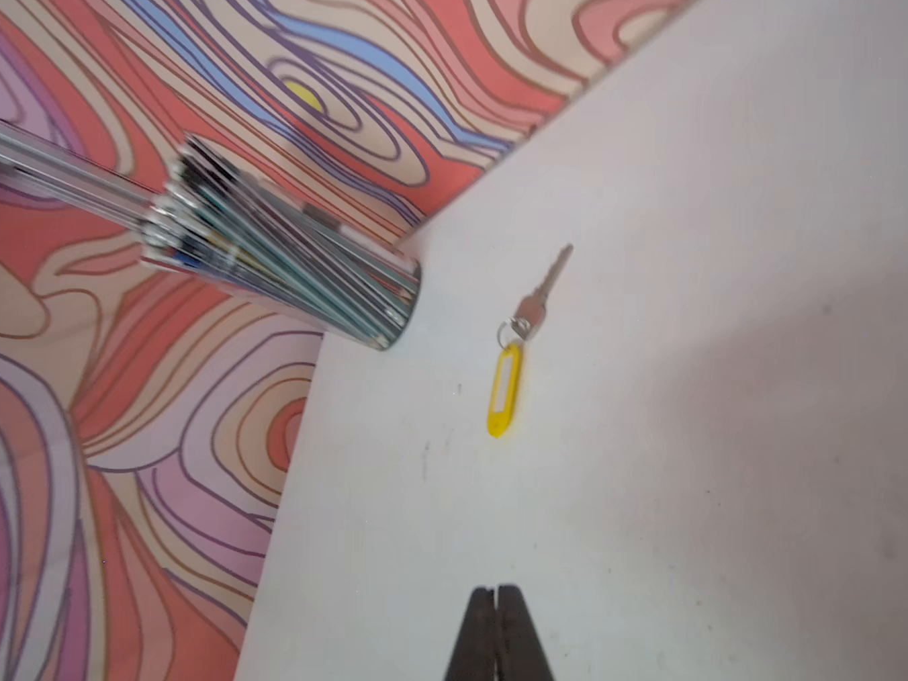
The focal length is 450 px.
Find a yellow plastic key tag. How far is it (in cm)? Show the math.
Position in the image: (510, 360)
Endpoints: (497, 437), (512, 343)
Size in pixels = sqrt((512 - 497)^2 + (437 - 343)^2) = 95 px
Physical size ≈ 5.0 cm
Distance = focal length * physical size / size in pixels = 450 * 5.0 / 95 = 23.7 cm
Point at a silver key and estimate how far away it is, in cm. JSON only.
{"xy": [527, 318], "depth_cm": 25.4}
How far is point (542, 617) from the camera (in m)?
0.18
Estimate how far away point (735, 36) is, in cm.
19.9
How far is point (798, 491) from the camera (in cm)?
12.8
